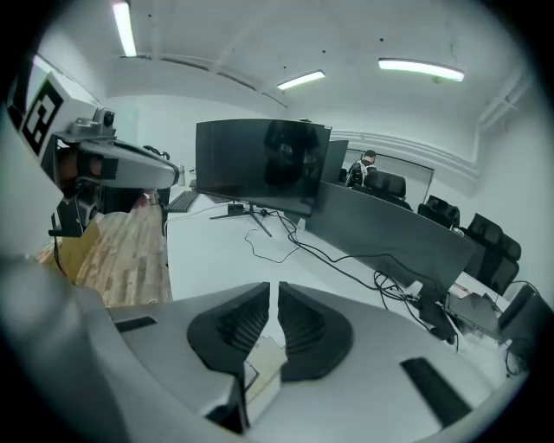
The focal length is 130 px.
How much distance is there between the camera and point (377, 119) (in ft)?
6.514

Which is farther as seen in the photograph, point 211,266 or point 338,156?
point 338,156

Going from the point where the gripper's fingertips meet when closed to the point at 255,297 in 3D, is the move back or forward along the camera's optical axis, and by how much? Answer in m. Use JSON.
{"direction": "back", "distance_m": 0.025}

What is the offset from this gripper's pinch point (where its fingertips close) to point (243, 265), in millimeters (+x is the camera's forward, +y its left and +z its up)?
(281, 99, -92)

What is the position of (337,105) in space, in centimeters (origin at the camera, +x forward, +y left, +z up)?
(254.2, -152.2, 291.4)

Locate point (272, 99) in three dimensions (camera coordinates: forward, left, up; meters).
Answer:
(3.356, 0.178, 3.844)

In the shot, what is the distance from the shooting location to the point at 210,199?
88.8cm

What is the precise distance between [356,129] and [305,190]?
322.6 centimetres

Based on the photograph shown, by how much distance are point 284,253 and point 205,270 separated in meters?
0.270

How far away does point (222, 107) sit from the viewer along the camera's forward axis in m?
2.595

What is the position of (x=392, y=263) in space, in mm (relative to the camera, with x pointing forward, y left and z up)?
(368, -414, -162)

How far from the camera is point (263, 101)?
3.219 meters

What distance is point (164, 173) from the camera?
0.101 meters

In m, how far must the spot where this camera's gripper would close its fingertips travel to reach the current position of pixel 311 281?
0.309

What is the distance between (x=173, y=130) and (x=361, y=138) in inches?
165.59

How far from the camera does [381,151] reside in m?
2.381

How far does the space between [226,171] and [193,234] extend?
317mm

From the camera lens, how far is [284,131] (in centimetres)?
43.6

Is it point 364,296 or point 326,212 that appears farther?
point 326,212

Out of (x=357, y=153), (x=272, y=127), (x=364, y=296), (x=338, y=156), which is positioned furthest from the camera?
(x=357, y=153)

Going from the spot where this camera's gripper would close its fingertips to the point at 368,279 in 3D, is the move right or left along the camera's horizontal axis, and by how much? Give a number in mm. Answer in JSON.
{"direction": "right", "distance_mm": 325}

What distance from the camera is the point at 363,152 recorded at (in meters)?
2.783

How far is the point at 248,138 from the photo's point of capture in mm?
477

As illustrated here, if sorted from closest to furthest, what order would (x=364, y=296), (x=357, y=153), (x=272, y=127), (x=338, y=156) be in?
(x=364, y=296), (x=272, y=127), (x=338, y=156), (x=357, y=153)

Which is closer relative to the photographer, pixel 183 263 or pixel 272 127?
pixel 183 263

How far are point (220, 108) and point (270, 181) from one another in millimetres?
3642

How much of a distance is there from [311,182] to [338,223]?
204 mm
